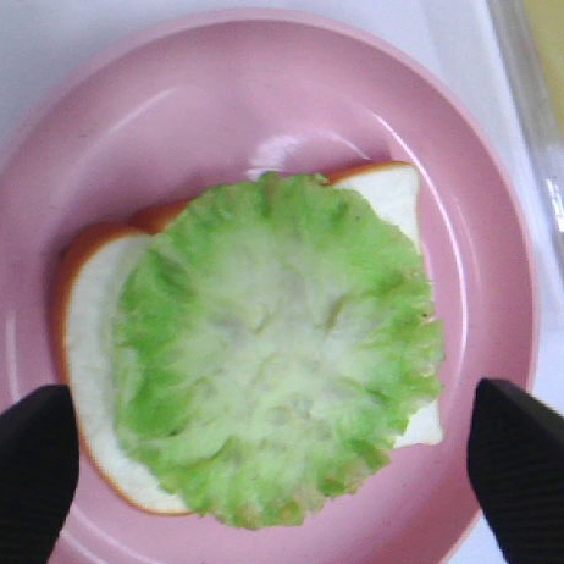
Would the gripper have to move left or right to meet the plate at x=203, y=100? Left, I think.
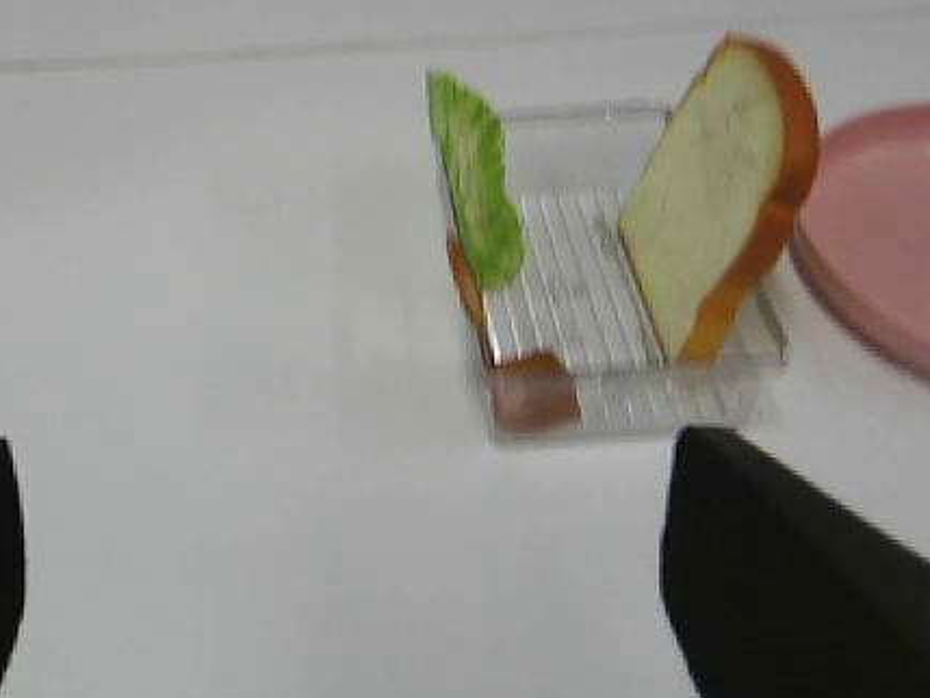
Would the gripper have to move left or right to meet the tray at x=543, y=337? Right, I think.
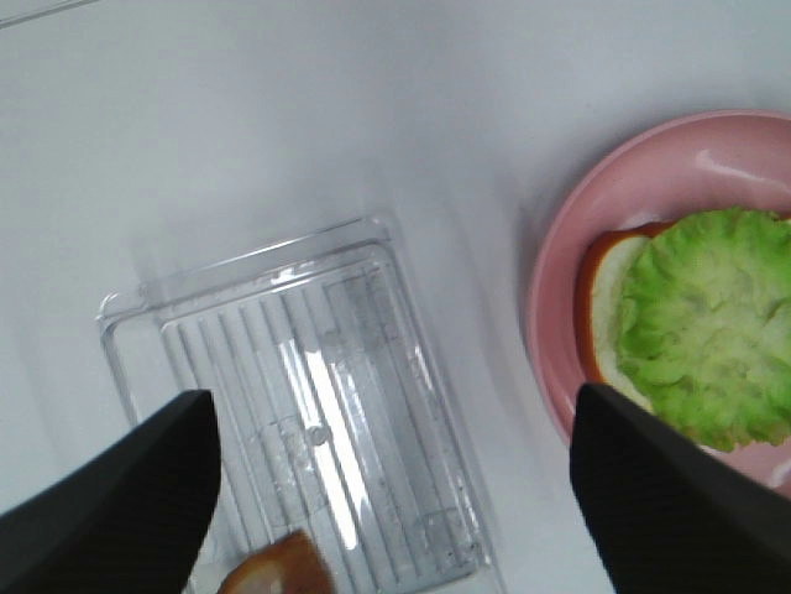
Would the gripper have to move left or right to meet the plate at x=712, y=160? Right, I think.
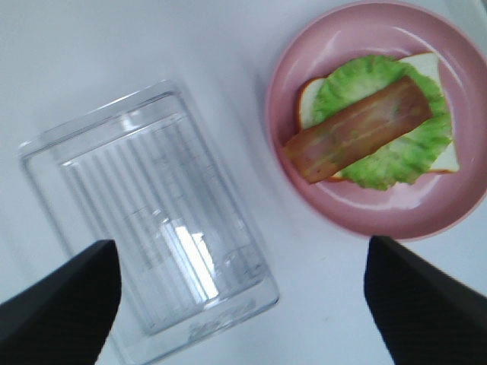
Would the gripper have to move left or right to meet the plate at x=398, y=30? Right, I think.
